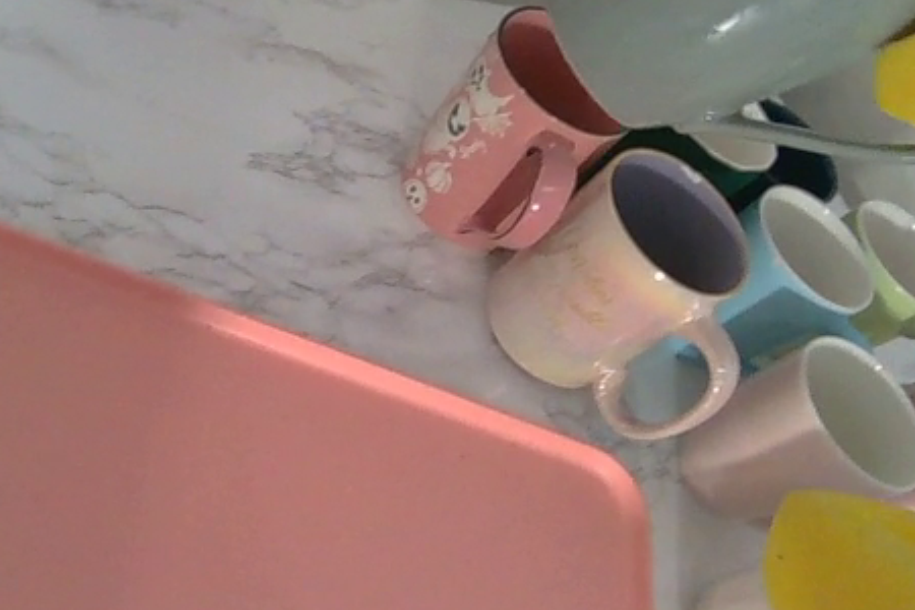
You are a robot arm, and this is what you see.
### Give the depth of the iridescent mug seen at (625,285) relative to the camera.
37.1 cm.

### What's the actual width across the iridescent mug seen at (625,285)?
Something like 12.7 cm.

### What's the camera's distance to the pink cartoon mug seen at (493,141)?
Roughly 40.8 cm from the viewpoint.

